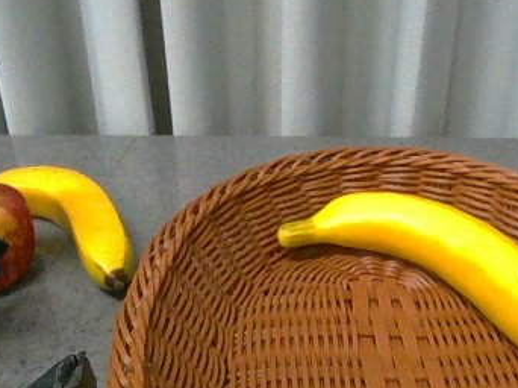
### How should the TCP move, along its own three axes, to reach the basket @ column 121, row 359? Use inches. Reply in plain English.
Go 3 inches to the left, 4 inches down and 4 inches forward.

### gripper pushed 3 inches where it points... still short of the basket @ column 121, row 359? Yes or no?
yes

